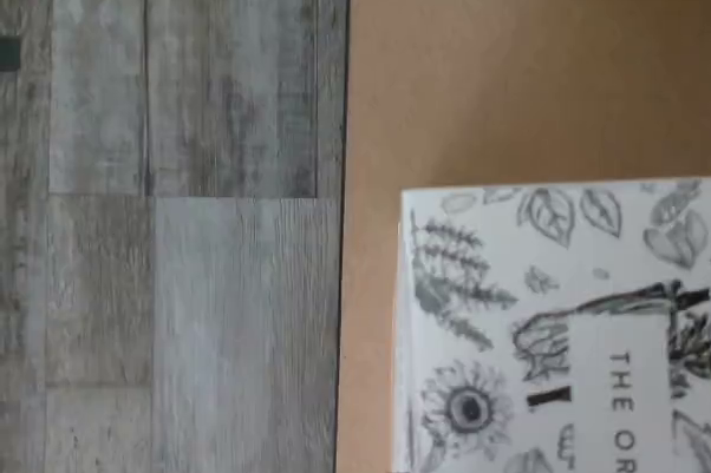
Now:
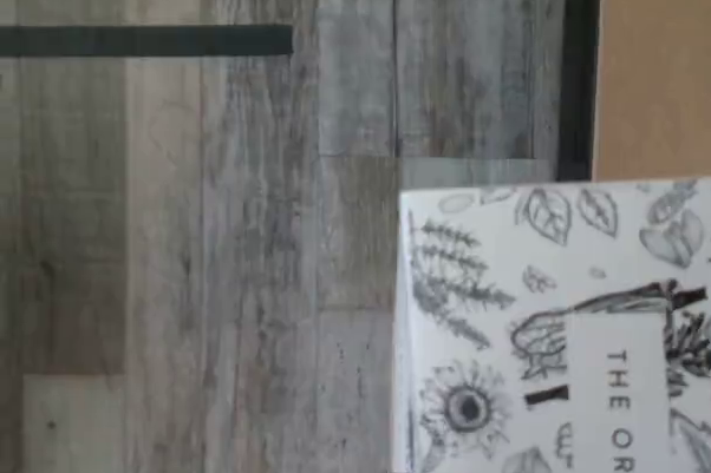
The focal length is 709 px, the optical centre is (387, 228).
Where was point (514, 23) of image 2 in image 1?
[292, 34]
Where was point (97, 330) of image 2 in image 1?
out of view
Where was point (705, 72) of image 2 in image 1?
[478, 87]
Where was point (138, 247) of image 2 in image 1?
out of view
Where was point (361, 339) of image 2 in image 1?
[102, 423]
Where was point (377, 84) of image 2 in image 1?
[123, 106]
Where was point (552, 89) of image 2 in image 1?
[339, 113]
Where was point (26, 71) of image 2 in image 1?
out of view
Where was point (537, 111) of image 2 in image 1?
[322, 140]
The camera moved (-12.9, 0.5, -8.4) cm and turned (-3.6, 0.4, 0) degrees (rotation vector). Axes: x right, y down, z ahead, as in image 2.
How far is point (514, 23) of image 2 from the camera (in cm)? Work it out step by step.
Same point in image 1: (292, 34)
Lens distortion: small
Without the rotation = (292, 34) rotated by (3.6, -0.4, 0) degrees = (285, -15)
Parallax in x = 285 − 514 = -229 px
Pixels from centre = 285 − 387 = -102 px
Depth = (focal length × move right − pixels from centre × move ahead) ÷ parallax = (709 × (-12.9) − (-102) × (-8.4)) ÷ (-229) = (-9146.1 − 856.8) ÷ (-229) = -10002.9 ÷ (-229) = 43.7 cm
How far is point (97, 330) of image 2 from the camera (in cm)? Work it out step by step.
Same point in image 1: out of view, so can't triangulate
Depth ≈ 44.5 cm
